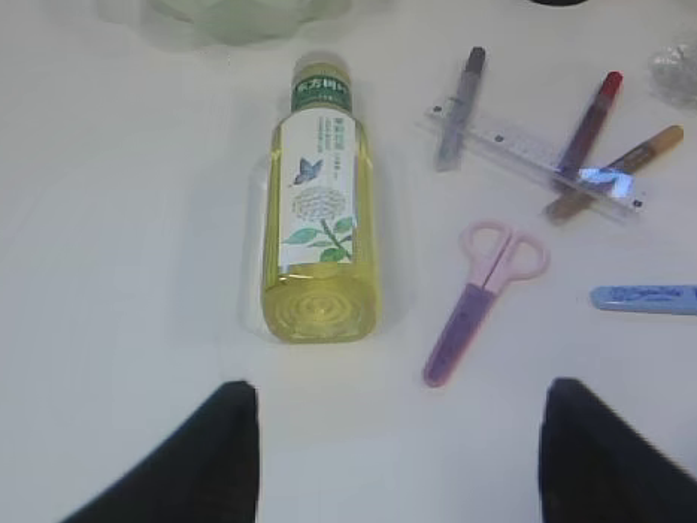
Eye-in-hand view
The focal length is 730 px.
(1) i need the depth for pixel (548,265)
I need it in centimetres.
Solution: Seen from the camera, pixel (548,265) lies at a depth of 44.2 centimetres.
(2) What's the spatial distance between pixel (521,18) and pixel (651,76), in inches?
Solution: The real-world distance between pixel (521,18) and pixel (651,76) is approximately 4.6 inches.
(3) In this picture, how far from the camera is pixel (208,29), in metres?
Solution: The camera sees pixel (208,29) at a depth of 0.583 metres.
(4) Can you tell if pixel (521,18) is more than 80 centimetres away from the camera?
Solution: nope
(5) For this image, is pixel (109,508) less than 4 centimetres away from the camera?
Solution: nope
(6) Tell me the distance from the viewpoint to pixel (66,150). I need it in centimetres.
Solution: Along the camera's viewing axis, pixel (66,150) is 51.2 centimetres out.
